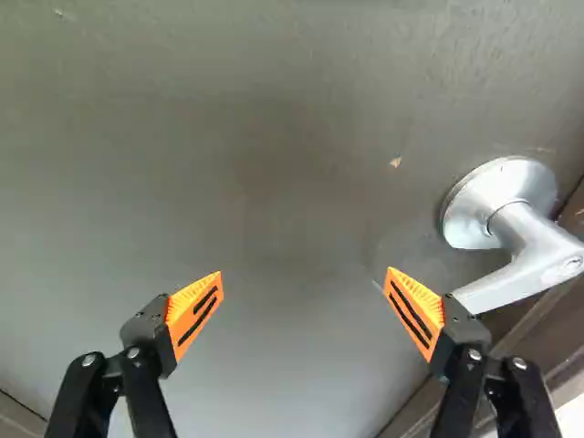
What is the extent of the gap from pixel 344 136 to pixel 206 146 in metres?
0.100

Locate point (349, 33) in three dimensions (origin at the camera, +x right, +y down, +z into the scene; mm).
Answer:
(29, -114, 125)

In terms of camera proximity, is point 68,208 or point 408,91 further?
point 68,208

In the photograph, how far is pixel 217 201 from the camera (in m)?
0.181

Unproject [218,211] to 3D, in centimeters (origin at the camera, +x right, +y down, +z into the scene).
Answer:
(-7.0, -1.5, 18.6)

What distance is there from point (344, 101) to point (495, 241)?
17.1 centimetres

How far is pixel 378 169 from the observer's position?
165 mm

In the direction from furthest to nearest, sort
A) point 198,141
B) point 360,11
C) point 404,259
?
point 404,259
point 198,141
point 360,11

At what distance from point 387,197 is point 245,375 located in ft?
1.082

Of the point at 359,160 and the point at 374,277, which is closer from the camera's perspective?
the point at 359,160

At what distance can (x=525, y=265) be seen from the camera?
131mm

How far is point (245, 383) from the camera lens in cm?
34.2

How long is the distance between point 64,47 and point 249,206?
0.503 feet

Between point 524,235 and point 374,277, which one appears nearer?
point 524,235

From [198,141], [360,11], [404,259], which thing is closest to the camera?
[360,11]

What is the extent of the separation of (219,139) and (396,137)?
12.6cm

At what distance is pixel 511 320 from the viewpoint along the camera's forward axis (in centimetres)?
21.2

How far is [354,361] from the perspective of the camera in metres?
0.308

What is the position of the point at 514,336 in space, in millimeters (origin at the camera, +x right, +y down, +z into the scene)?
(212, 107, 210)

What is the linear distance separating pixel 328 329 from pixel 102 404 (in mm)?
219

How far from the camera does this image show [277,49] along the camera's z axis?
13.0 cm

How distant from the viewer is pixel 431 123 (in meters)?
0.148

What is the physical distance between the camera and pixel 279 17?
0.401 feet
